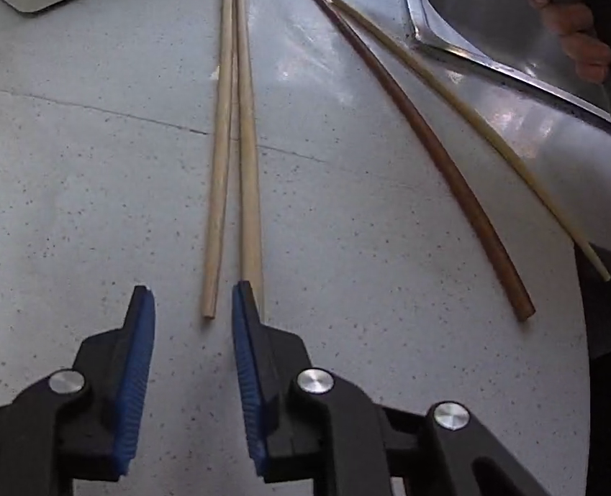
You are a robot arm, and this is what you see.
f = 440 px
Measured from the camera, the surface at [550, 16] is 19.9 cm away.
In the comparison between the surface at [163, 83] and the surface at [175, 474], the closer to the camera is the surface at [175, 474].
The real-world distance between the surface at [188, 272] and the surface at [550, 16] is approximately 23.5 cm.
